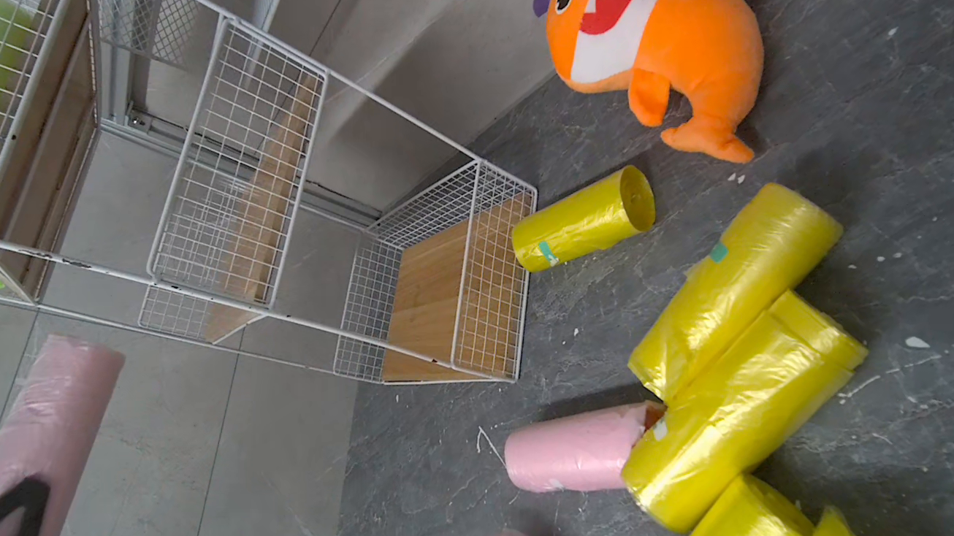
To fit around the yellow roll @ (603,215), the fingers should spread 1.9 inches.
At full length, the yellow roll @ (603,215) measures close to 5.2 inches.
